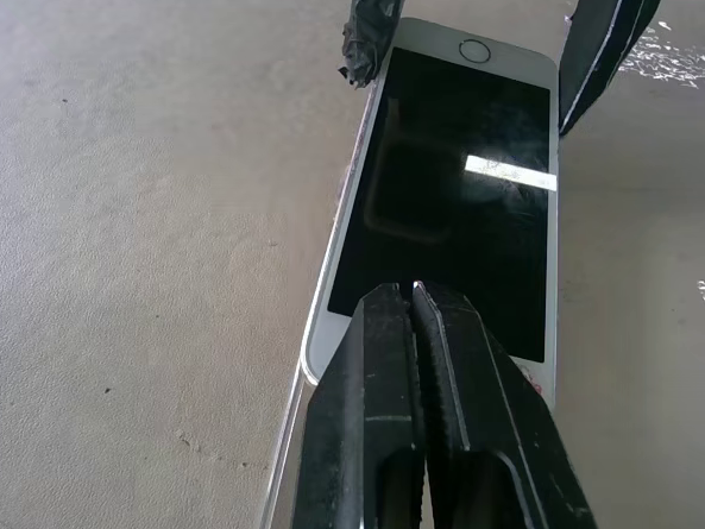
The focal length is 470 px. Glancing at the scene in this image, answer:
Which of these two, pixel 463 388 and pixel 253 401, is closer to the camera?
pixel 463 388

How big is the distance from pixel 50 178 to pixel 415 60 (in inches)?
4.60

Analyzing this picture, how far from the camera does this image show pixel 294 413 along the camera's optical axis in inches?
4.49

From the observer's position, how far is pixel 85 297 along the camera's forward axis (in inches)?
4.87

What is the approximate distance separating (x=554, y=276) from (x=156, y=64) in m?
0.16

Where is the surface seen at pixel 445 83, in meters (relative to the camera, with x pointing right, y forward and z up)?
(0.029, 0.144, 0.056)

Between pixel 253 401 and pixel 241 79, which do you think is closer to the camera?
pixel 253 401

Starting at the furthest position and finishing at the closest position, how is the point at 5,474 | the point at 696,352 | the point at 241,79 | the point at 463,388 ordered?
1. the point at 241,79
2. the point at 696,352
3. the point at 5,474
4. the point at 463,388

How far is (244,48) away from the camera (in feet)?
0.60

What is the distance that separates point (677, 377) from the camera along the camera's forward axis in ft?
0.42

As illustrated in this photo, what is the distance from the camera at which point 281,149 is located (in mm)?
155

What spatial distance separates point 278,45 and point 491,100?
0.09 metres

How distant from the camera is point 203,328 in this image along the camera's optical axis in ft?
0.40

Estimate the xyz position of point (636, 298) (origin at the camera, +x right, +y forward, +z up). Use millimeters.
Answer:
(86, 139, -10)

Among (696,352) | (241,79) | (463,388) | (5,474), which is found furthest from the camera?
(241,79)

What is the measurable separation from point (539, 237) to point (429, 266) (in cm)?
3.2

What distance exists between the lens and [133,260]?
0.13m

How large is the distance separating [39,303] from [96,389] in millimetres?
29

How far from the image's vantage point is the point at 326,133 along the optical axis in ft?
0.53

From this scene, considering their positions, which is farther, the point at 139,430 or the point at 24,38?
the point at 24,38

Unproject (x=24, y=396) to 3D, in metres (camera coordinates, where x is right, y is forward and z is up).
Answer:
(-0.077, 0.110, -0.031)

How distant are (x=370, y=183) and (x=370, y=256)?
0.85 inches

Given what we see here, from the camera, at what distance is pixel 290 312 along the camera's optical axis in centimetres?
12.7
